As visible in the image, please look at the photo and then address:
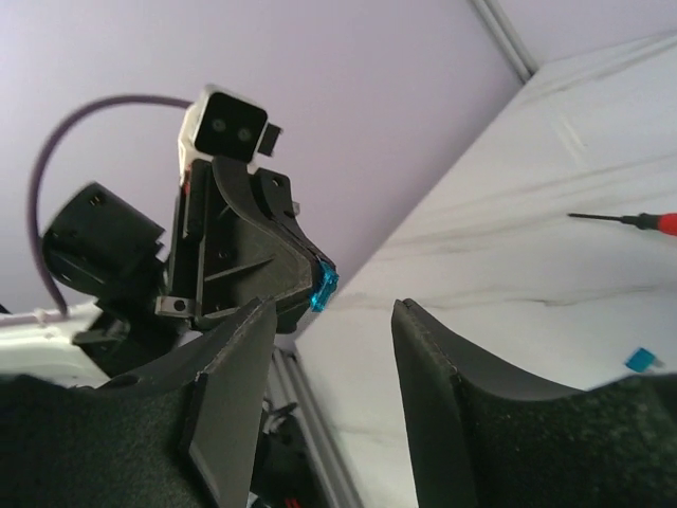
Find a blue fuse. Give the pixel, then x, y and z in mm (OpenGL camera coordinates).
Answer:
(326, 288), at (-6, -13, -167)

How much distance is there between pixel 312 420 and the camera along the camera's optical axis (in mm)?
564

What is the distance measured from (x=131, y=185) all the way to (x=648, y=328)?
68.8 cm

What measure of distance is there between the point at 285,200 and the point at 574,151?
46.7 cm

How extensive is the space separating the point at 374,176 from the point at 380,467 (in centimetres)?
50.1

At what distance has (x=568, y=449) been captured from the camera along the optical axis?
4.4 cm

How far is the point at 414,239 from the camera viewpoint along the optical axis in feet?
2.297

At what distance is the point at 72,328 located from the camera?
0.337 m

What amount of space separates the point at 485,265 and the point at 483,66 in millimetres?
451

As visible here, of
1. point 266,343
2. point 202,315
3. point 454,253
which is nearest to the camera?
point 266,343

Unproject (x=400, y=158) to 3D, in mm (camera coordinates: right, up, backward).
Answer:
(110, 184, -775)

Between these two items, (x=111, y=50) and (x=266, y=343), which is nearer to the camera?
(x=266, y=343)

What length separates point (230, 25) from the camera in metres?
0.637

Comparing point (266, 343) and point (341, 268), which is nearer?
point (266, 343)

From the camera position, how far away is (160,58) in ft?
2.038

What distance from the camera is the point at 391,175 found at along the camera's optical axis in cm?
77.9

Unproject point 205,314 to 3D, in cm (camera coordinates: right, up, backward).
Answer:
(-6.9, -2.9, -21.0)

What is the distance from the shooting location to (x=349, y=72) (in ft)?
2.320
